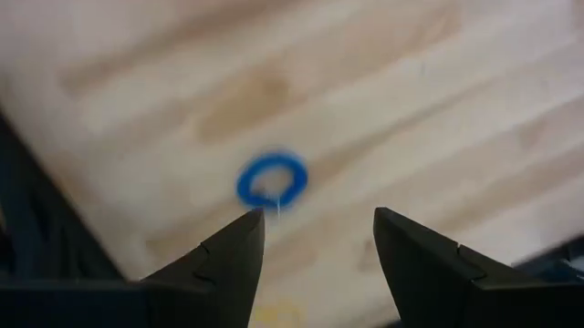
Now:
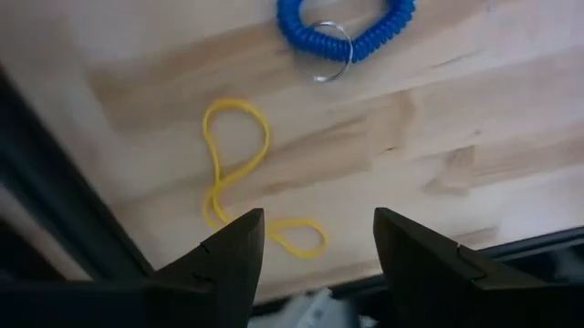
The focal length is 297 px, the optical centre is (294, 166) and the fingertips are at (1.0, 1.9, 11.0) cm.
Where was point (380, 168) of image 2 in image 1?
[323, 258]
